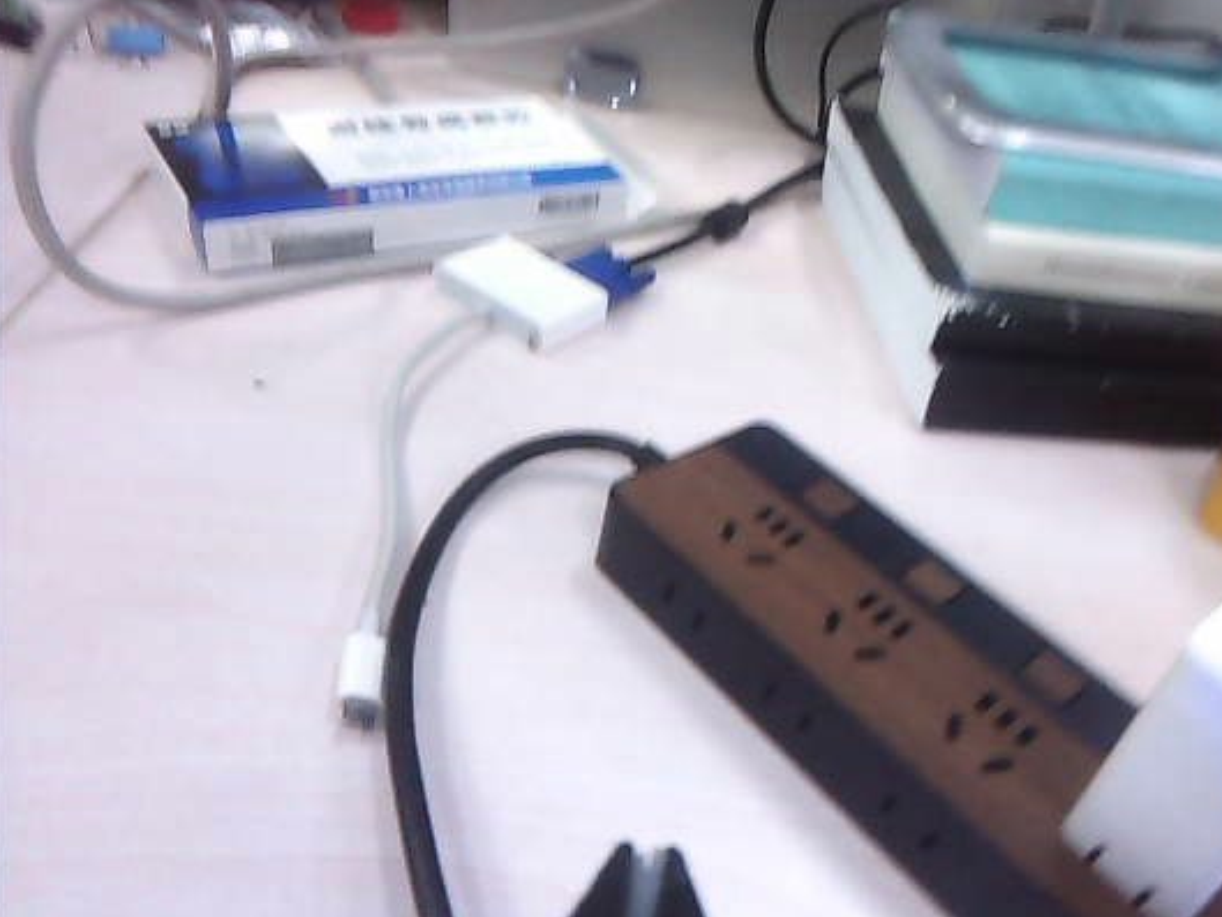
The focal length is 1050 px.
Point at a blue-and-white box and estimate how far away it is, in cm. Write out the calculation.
Position in the image: (396, 167)
Edges: (178, 196), (627, 166)
Size in pixels = √((627 − 178)² + (196 − 166)²) = 450 px
Physical size ≈ 19.7 cm
Distance from the camera = focal length × physical size ÷ size in pixels = 1050 × 19.7 ÷ 450 = 46.0 cm
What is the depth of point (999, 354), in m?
0.42
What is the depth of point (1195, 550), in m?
0.39
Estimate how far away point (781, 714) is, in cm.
28.5
